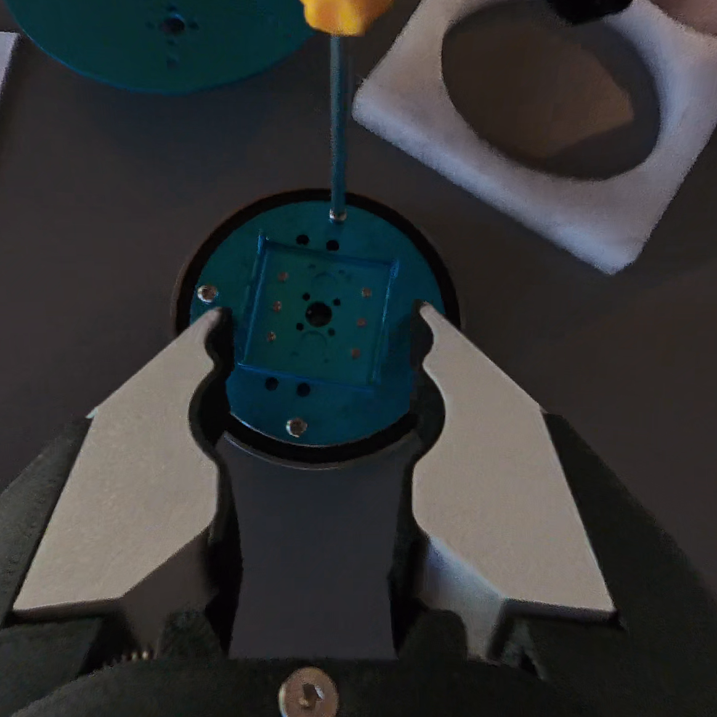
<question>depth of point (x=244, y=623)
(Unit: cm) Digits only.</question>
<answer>15.4</answer>
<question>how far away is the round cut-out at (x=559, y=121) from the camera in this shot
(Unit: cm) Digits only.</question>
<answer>20.5</answer>
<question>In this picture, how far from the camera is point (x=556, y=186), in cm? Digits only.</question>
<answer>18.4</answer>
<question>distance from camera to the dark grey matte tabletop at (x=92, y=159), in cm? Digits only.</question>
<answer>18.1</answer>
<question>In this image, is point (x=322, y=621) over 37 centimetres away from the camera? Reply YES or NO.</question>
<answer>NO</answer>
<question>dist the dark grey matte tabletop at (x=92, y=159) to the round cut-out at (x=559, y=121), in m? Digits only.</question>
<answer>0.184</answer>
